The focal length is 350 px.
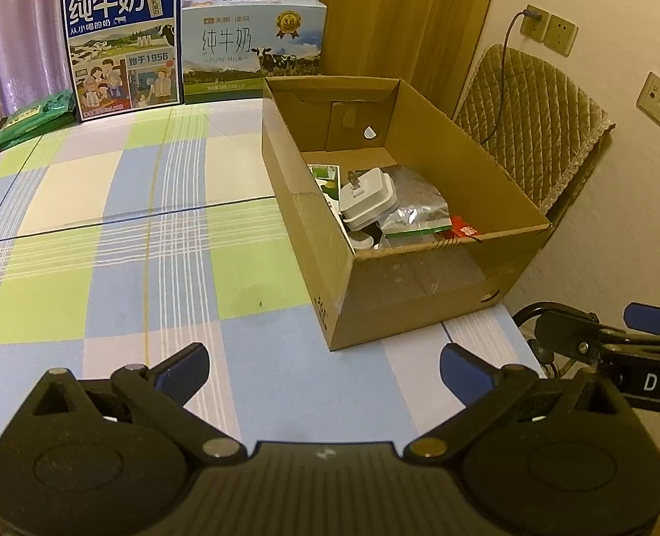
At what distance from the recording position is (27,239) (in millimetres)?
344

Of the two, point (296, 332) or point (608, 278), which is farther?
point (608, 278)

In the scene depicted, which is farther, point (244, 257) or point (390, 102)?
point (390, 102)

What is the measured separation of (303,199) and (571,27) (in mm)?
796

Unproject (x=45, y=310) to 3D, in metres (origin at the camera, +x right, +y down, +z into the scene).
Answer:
(-0.311, 0.049, 0.291)

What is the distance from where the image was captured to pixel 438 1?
2.264 feet

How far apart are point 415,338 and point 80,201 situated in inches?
18.61

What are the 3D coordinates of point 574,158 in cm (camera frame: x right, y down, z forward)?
(51.8, -22.7, 58.9)

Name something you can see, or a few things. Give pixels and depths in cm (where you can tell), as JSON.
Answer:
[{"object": "red packet", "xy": [466, 231]}, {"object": "open cardboard box", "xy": [428, 285], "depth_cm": 28.2}, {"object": "silver foil pouch", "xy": [416, 206], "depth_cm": 36.6}, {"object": "checked tablecloth", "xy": [139, 261], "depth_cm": 35.8}, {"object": "white plug adapter", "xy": [369, 195], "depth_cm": 36.1}]

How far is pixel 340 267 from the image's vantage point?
0.250 meters

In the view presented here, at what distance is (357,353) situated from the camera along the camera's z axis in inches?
12.75

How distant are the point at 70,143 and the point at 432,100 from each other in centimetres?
95.0

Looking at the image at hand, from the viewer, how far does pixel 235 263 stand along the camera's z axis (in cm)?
37.6

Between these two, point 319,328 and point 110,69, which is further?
point 110,69

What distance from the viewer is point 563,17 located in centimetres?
53.4

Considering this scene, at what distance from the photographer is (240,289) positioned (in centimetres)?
35.4

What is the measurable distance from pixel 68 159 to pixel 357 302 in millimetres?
544

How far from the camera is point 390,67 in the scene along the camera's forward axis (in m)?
0.821
